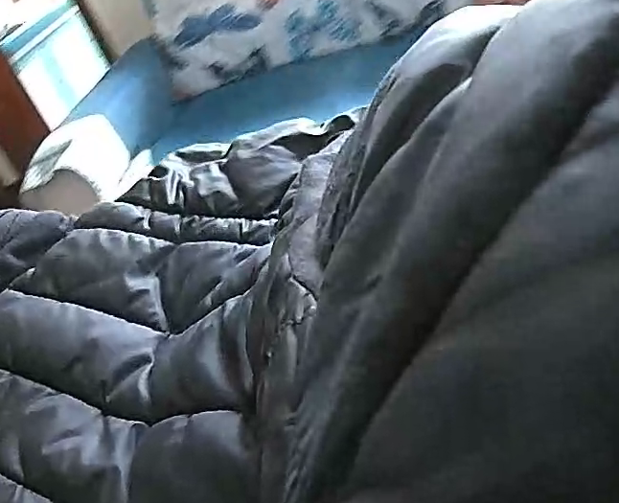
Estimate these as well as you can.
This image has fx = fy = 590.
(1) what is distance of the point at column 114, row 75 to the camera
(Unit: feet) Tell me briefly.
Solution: 5.3 feet, roughly.
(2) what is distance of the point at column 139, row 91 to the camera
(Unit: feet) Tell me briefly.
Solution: 5.2 feet, roughly.
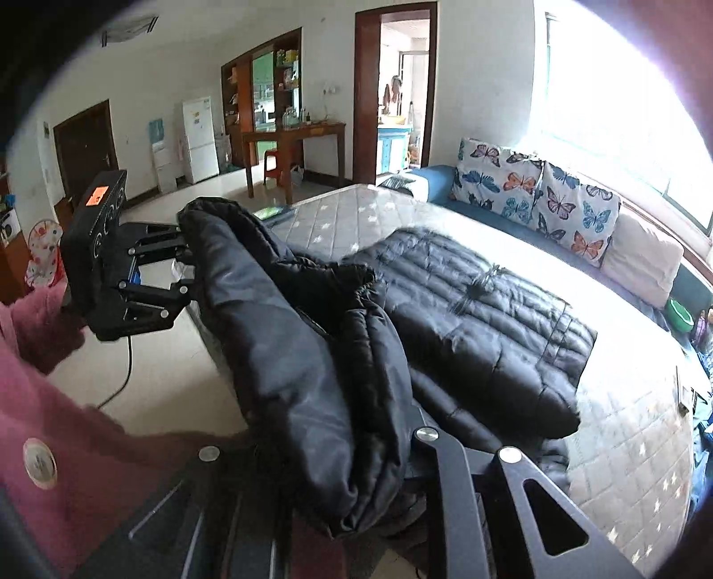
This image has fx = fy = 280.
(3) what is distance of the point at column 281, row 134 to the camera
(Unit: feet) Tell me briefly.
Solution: 6.3 feet, roughly.
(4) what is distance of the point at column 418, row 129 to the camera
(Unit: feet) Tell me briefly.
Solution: 10.7 feet, roughly.
